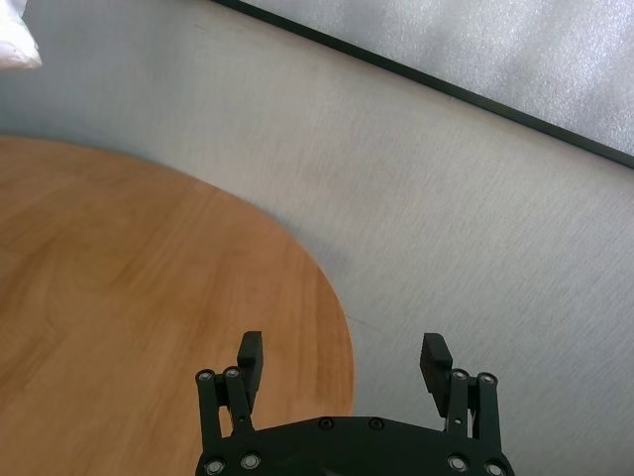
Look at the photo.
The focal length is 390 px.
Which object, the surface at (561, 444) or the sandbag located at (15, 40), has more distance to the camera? the surface at (561, 444)
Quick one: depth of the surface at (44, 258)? 35 centimetres
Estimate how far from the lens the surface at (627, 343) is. 53 centimetres
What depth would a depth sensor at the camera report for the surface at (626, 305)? 51 centimetres
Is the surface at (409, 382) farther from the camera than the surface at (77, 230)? yep
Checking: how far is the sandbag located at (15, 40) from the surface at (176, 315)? 23 centimetres
